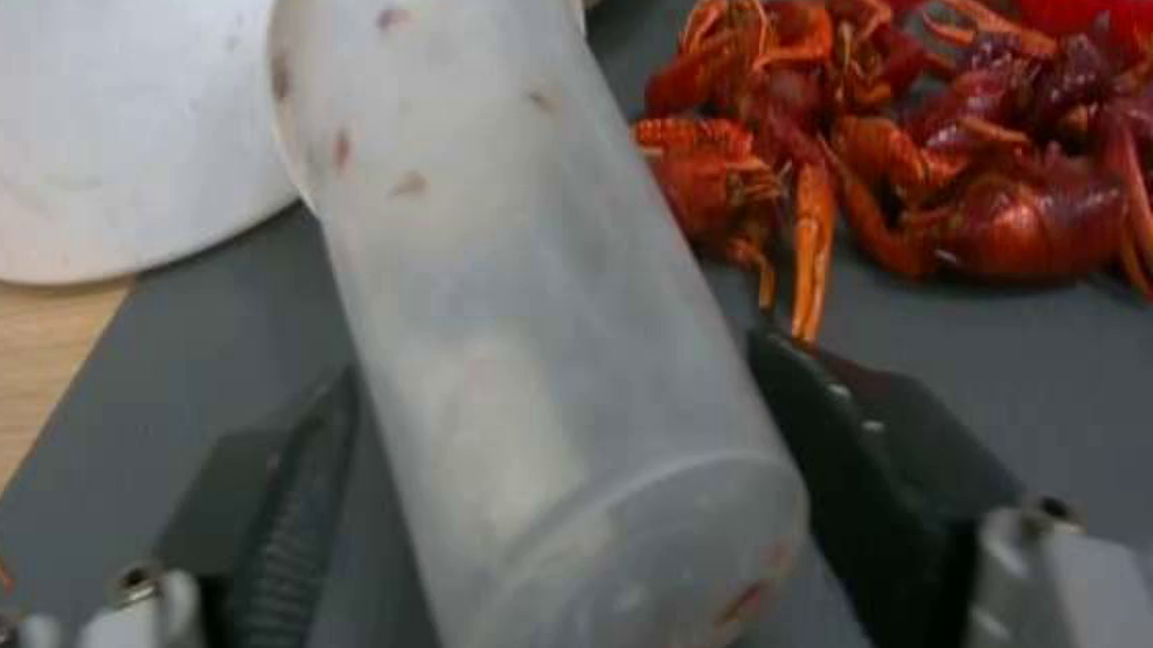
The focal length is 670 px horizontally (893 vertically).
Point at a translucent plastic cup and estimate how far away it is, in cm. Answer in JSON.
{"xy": [524, 286], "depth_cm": 10.2}
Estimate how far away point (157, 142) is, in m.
0.201
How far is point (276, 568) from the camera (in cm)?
9.8
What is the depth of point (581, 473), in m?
0.088
